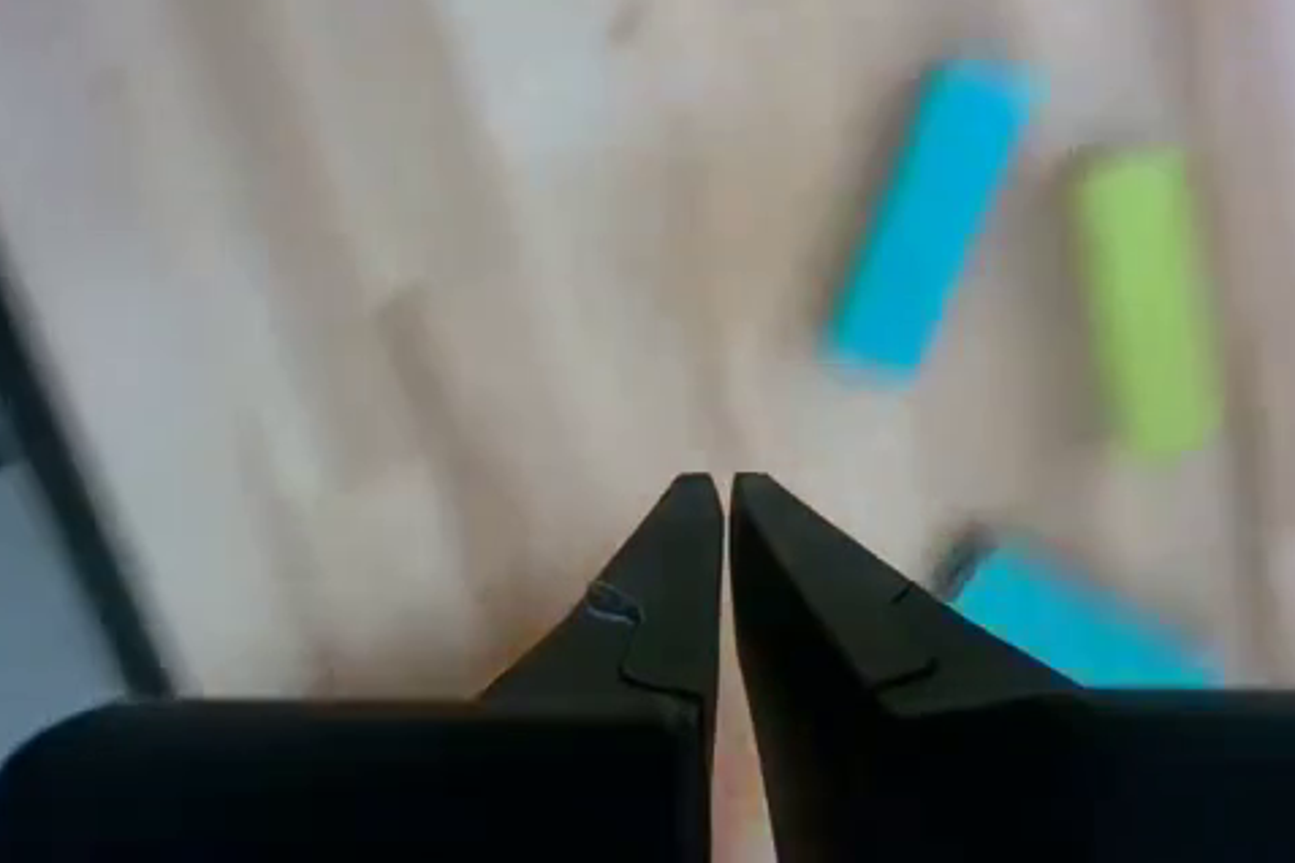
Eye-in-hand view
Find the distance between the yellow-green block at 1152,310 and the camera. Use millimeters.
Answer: About 212 mm
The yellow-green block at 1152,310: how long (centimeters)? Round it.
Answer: About 8 cm
